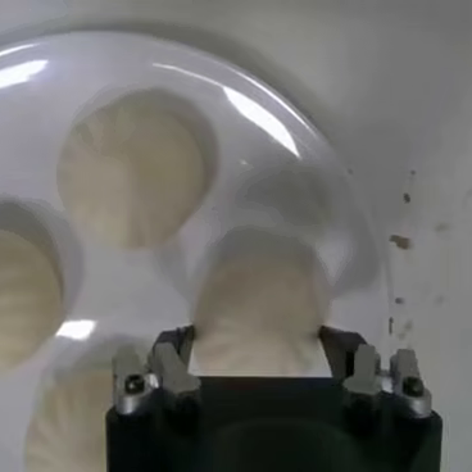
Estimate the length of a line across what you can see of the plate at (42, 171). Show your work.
Physical span ≈ 17.6 cm
Edges: (0, 49), (107, 356)
Apparent span = √((107 − 0)² + (356 − 49)²) = 325 px
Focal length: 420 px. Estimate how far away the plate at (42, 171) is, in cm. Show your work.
Depth = focal length × physical span / apparent span = 420 × 17.6 / 325 = 22.7 cm
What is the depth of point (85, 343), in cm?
24.5
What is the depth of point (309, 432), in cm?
13.3
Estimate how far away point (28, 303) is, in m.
0.219
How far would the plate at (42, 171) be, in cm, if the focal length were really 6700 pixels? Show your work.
Depth = focal length × physical span / apparent span = 6700 × 17.6 / 325 = 362.8 cm
